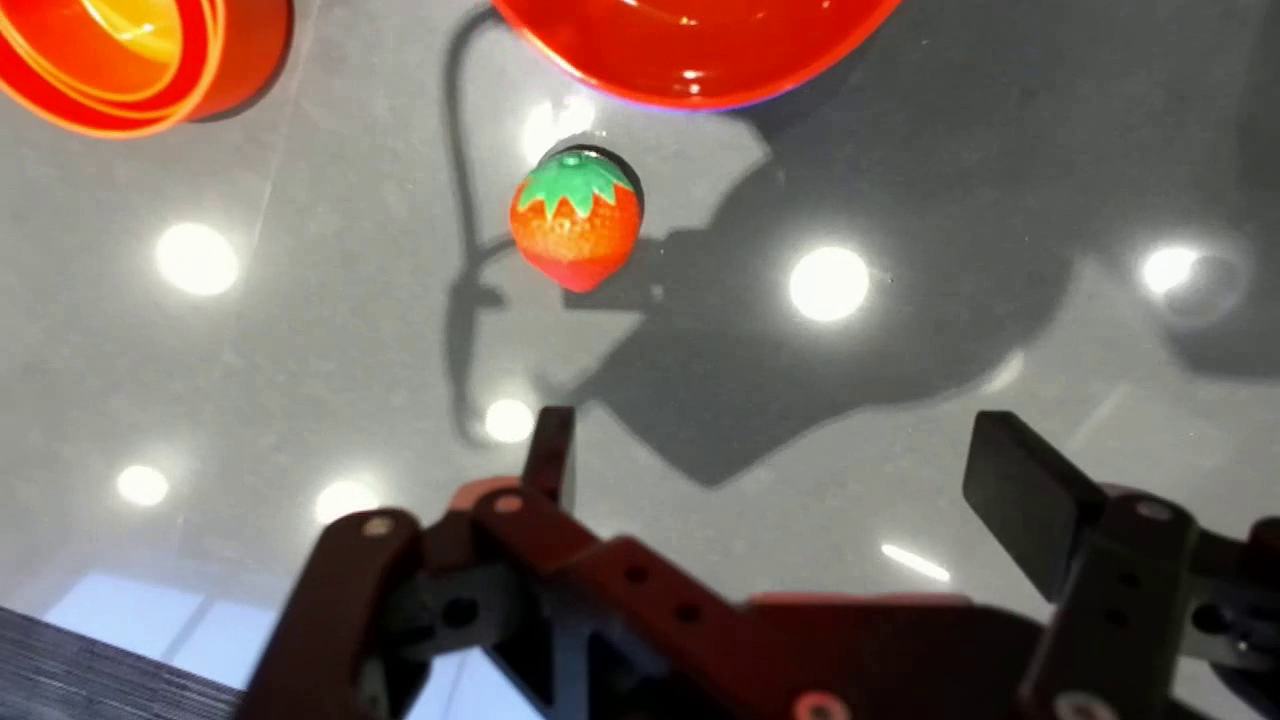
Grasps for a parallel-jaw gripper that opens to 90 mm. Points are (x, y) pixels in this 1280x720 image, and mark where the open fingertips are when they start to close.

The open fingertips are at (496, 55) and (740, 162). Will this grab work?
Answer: No

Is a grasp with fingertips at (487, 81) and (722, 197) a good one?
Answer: No

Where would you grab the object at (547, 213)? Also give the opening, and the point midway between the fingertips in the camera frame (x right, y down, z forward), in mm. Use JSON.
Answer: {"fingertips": [[496, 161], [663, 251]], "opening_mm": 63, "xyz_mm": [-20, -52, 247]}

